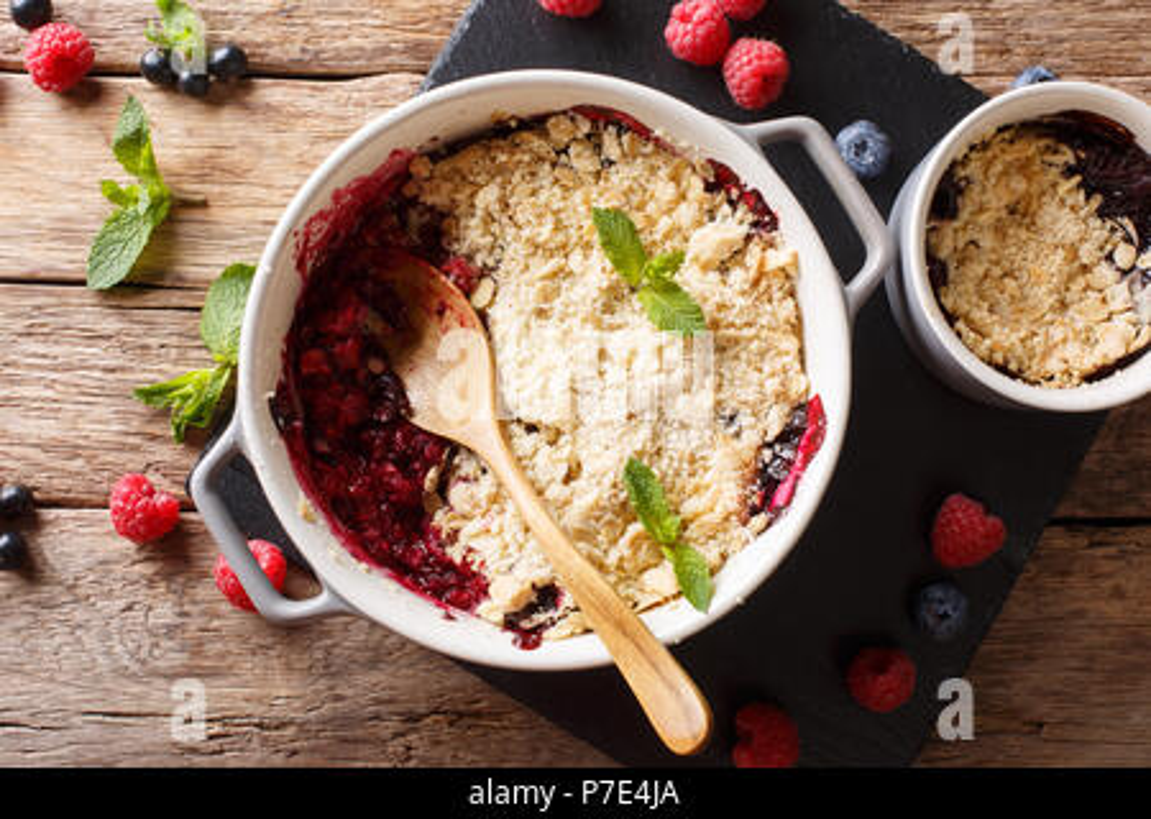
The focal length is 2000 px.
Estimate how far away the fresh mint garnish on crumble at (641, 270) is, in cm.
64.3
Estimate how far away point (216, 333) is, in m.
0.712
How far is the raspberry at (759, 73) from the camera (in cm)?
68.5
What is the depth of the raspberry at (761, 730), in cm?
69.8
